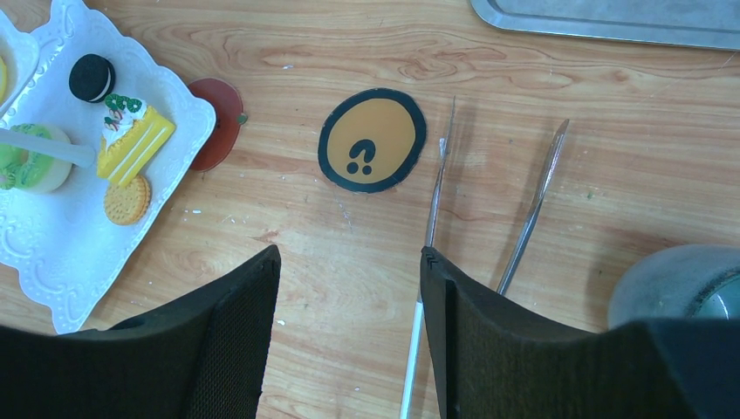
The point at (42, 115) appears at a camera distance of 0.378 m.
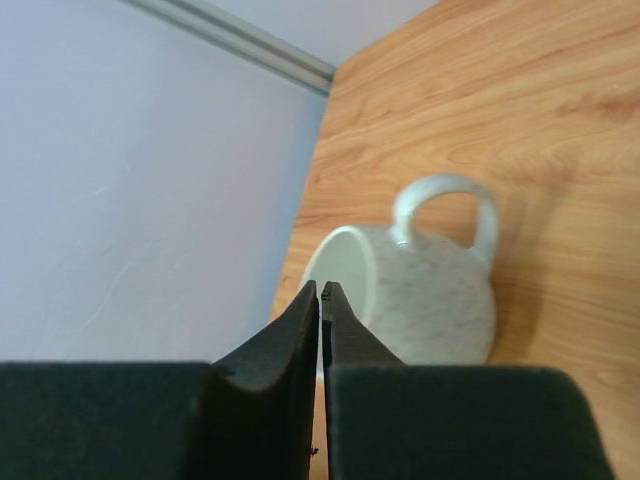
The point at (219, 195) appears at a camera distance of 0.524 m.
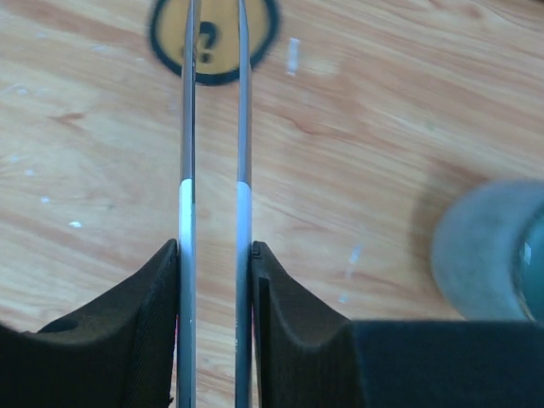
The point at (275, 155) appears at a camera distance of 0.281 m.
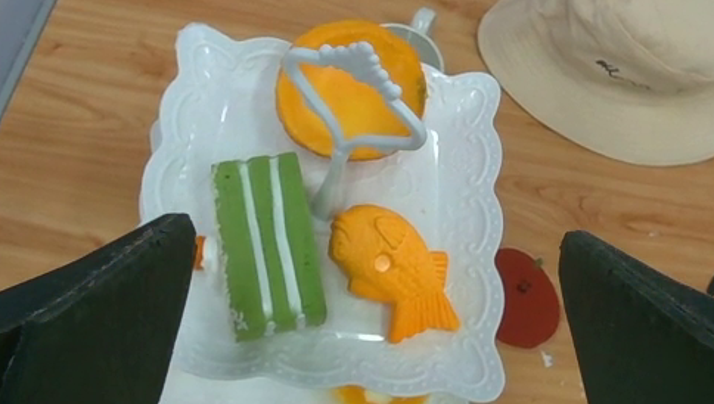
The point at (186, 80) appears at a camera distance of 0.271 m.
